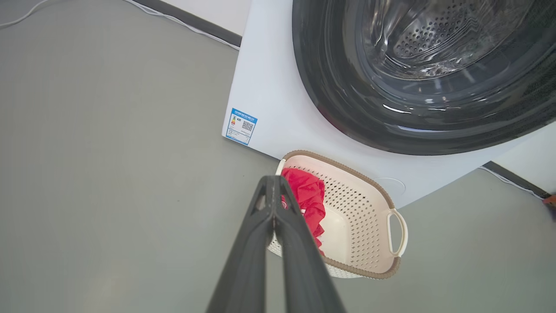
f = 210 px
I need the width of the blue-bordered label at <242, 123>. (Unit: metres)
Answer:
It measures about 0.069 m.
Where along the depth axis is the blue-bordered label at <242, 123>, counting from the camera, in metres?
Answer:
The blue-bordered label at <242, 123> sits about 0.575 m away.
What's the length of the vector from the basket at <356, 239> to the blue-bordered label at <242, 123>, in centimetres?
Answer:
Just about 43.6 cm.
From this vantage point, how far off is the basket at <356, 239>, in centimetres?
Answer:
It's about 56.0 cm away.
